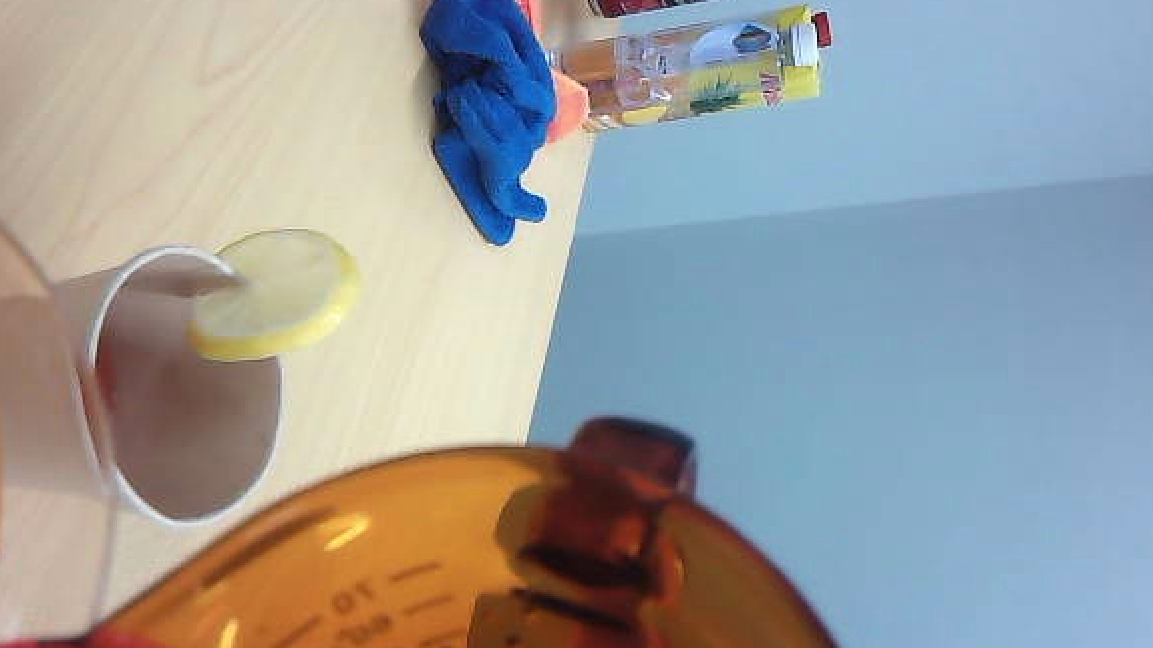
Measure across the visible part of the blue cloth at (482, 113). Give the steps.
Actual span ~ 7.8 cm
Opposite edges: (439, 118), (555, 106)
Span in pixels = sqrt((555 - 439)**2 + (118 - 106)**2) = 117 px
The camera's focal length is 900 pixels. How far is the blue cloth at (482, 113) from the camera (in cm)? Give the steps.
Distance = focal length * actual span / span in pixels = 900 * 7.8 / 117 = 60.0 cm
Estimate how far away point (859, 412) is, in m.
1.975
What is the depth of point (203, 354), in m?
0.260
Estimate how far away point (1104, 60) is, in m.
1.957
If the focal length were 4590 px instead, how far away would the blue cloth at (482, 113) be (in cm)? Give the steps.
Distance = focal length * actual span / span in pixels = 4590 * 7.8 / 117 = 306.0 cm
